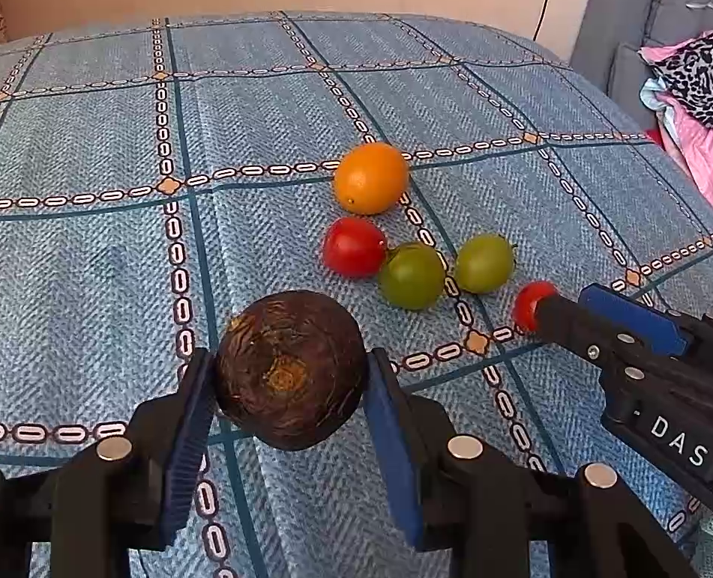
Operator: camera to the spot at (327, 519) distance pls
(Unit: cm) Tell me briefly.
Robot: 14.6 centimeters.
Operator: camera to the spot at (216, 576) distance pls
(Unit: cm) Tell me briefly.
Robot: 12.5 centimeters.
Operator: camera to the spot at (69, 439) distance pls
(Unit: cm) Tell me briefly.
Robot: 13.9 centimeters.
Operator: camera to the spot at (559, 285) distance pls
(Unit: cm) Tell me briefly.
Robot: 23.4 centimeters.
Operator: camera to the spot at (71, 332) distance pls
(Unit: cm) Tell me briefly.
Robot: 16.4 centimeters.
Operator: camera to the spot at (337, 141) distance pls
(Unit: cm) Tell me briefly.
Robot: 27.3 centimeters.
